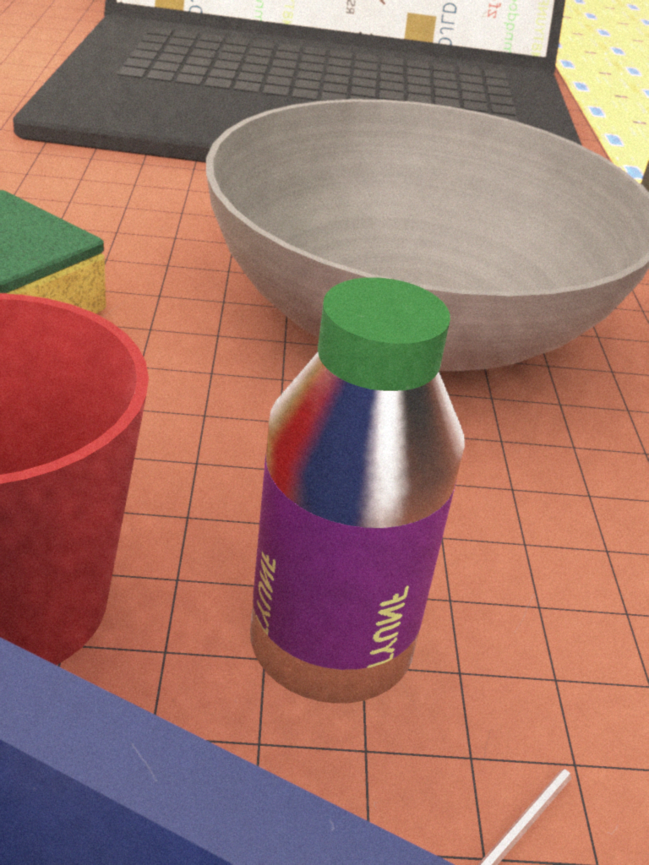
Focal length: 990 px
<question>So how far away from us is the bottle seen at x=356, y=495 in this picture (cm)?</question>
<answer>23.4 cm</answer>
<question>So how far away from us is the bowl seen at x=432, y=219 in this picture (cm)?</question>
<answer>50.3 cm</answer>
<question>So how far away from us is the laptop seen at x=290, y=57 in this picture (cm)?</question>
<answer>70.6 cm</answer>
